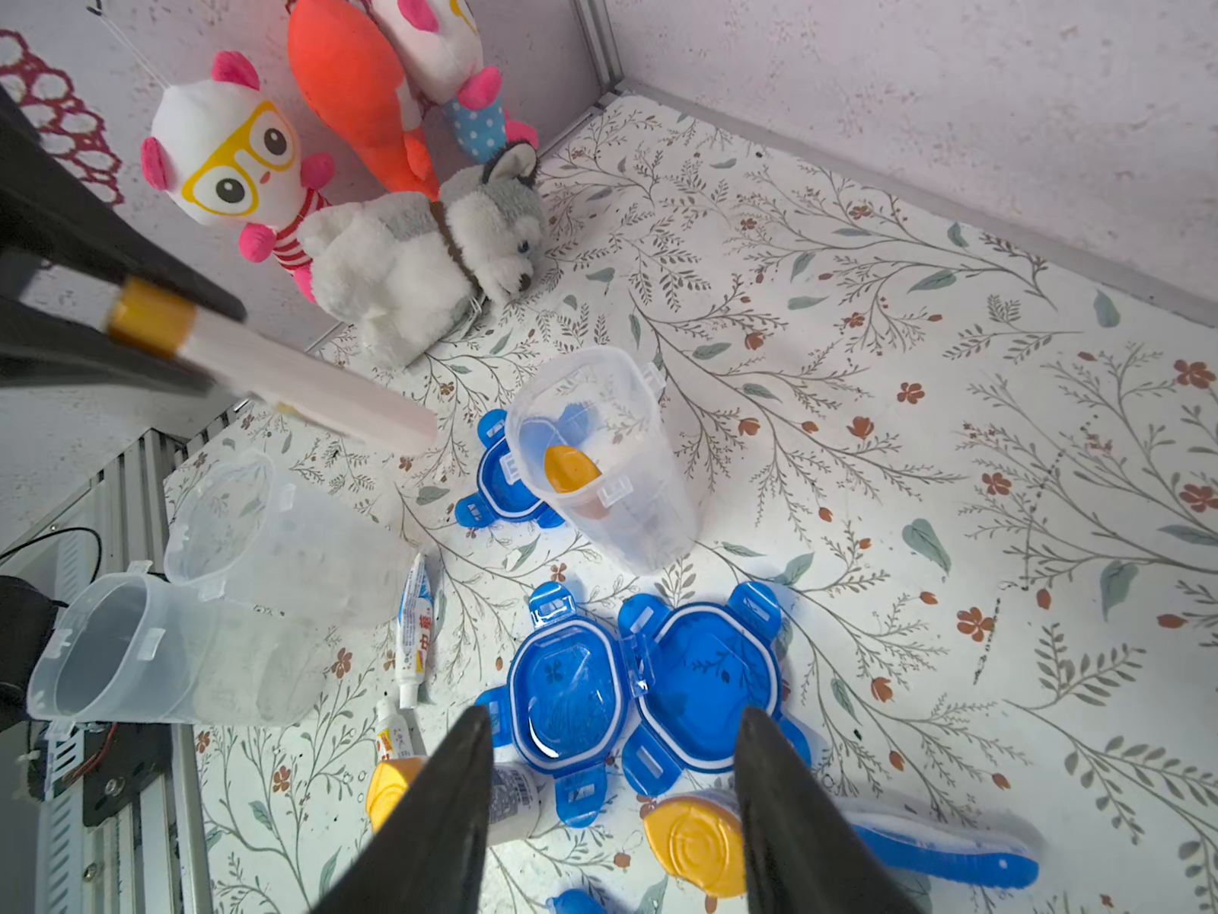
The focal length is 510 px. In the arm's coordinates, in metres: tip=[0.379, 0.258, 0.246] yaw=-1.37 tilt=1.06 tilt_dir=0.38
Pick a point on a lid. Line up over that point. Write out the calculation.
Lid: pixel (693, 829)
Where the gripper would land: (743, 781)
Offset right in the picture: about -0.008 m
Offset up in the picture: about -0.017 m
Picture right, in the arm's axes = (cos(yaw), sin(yaw)) = (cos(-1.37), sin(-1.37)) = (0.199, -0.980)
Picture up, in the arm's axes = (-sin(yaw), cos(yaw)) = (0.980, 0.199)
Move = offset right * picture right + offset up * picture up = -0.008 * (0.199, -0.980) + (-0.017) * (0.980, 0.199) = (-0.018, 0.004) m
Target = tip + move = (0.379, 0.258) + (-0.018, 0.004) = (0.361, 0.262) m
Distance to move = sqrt((-0.018)^2 + 0.004^2) = 0.018 m
Already lined up (within 0.02 m)? 0.018 < 0.02, so yes
